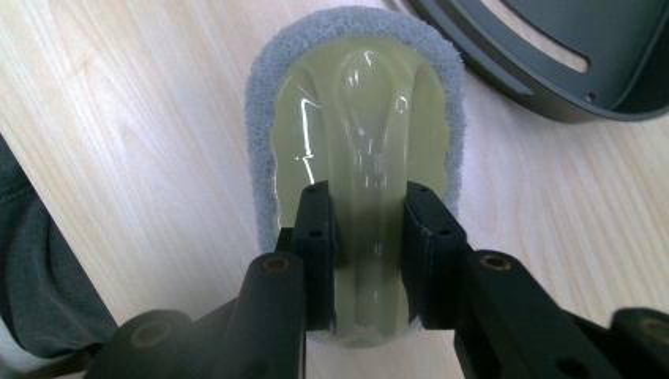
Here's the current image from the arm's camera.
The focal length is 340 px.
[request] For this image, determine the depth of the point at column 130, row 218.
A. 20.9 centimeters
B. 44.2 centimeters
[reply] A.
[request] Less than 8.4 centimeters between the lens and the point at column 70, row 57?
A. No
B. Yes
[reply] A.
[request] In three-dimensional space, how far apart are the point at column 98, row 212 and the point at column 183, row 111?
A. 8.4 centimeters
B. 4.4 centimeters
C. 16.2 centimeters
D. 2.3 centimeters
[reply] A.
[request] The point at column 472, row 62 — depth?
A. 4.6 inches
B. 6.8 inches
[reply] B.
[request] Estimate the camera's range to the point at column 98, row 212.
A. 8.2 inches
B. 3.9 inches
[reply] A.
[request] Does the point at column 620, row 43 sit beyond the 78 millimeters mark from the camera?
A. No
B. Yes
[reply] B.
